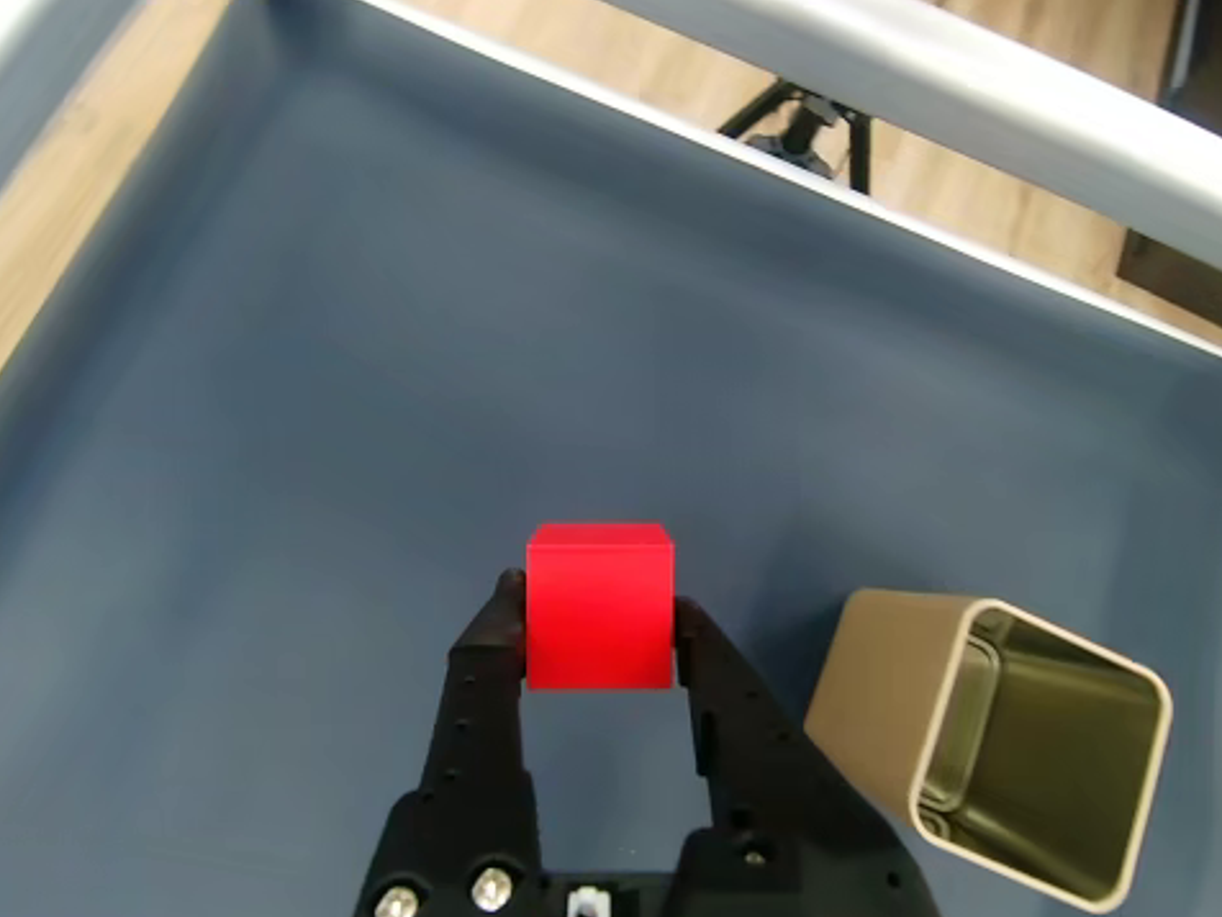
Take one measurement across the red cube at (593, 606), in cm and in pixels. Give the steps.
True size ≈ 3.2 cm
Endpoints: (527, 606), (671, 606)
Apparent size = 671 - 527 = 144 px
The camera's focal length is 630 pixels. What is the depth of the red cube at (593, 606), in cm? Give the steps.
Depth = focal length · true size / apparent size = 630 · 3.2 / 144 = 14.0 cm
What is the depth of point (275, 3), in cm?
31.1
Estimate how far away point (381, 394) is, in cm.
29.1
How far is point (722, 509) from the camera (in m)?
0.296
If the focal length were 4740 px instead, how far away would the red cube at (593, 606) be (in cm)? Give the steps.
Depth = focal length · true size / apparent size = 4740 · 3.2 / 144 = 105.3 cm
